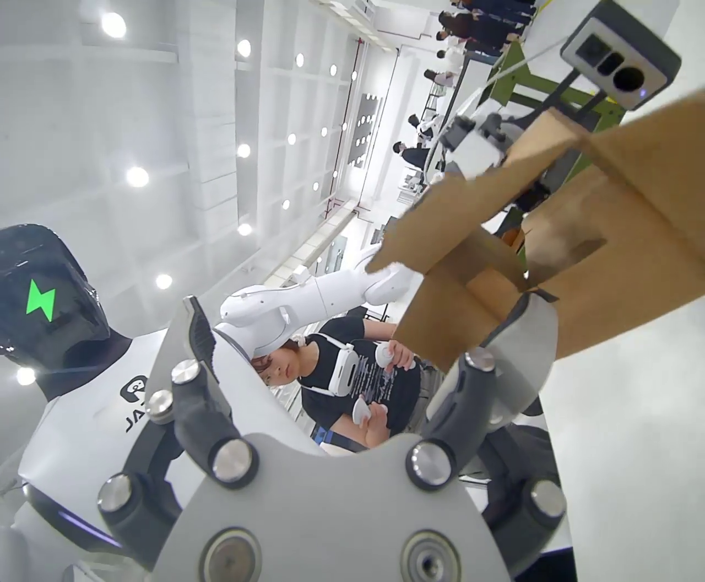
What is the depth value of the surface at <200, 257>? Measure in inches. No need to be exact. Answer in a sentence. The surface at <200, 257> has a depth from the camera of 191 in.
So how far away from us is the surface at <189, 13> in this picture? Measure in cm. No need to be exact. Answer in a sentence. Looking through the camera, the surface at <189, 13> is about 323 cm away.
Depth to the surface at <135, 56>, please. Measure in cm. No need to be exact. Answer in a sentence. From the viewpoint of this photo, the surface at <135, 56> is 314 cm away.
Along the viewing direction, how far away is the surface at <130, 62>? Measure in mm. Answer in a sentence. In camera coordinates, the surface at <130, 62> has a depth of 3130 mm.
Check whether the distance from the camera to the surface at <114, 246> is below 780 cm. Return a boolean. True
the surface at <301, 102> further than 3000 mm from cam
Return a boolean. True
